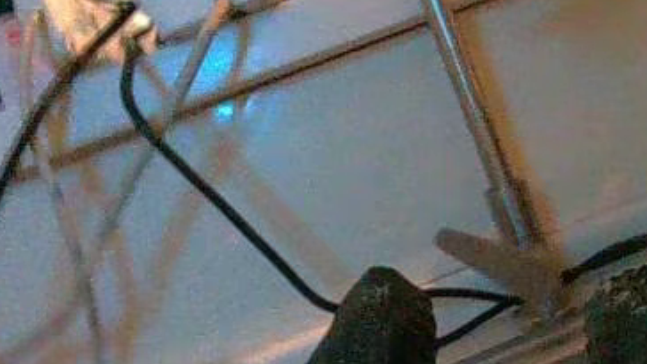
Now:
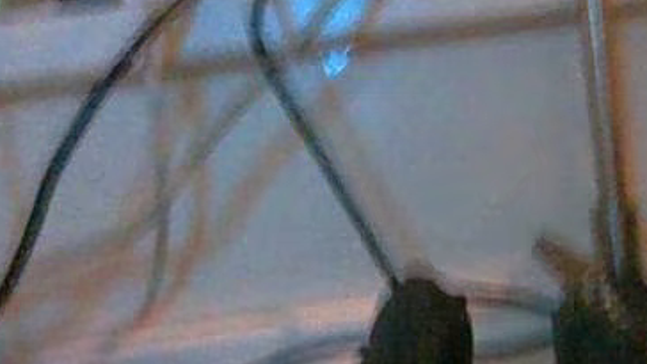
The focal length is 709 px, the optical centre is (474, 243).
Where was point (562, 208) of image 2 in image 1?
[461, 197]
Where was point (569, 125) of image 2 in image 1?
[448, 120]
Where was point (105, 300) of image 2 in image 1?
out of view
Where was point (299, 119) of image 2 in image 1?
[197, 174]
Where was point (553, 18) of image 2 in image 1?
[408, 27]
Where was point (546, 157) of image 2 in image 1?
[435, 154]
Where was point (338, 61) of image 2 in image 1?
[220, 111]
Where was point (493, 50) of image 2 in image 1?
[361, 68]
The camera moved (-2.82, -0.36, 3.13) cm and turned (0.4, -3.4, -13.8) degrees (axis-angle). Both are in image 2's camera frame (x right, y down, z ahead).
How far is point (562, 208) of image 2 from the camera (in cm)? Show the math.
Same point in image 1: (461, 197)
Lens distortion: small
Without the rotation = (461, 197) rotated by (-0.4, 3.4, 13.8) degrees = (513, 205)
Shift in x = 513 − 562 = -49 px
Pixels from centre = 513 − 474 = 39 px
Depth = (focal length × move right − pixels from centre × move ahead) ÷ shift = (709 × (-2.82) − 39 × 3.13) ÷ (-49) = (-1999.38 − 122.07) ÷ (-49) = -2121.45 ÷ (-49) = 43.3 cm
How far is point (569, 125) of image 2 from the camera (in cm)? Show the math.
Same point in image 1: (448, 120)
Lens distortion: small
Without the rotation = (448, 120) rotated by (-0.4, 3.4, 13.8) degrees = (519, 127)
Shift in x = 519 − 569 = -50 px
Pixels from centre = 519 − 474 = 45 px
Depth = (focal length × move right − pixels from centre × move ahead) ÷ shift = (709 × (-2.82) − 45 × 3.13) ÷ (-50) = (-1999.38 − 140.85) ÷ (-50) = -2140.23 ÷ (-50) = 42.8 cm
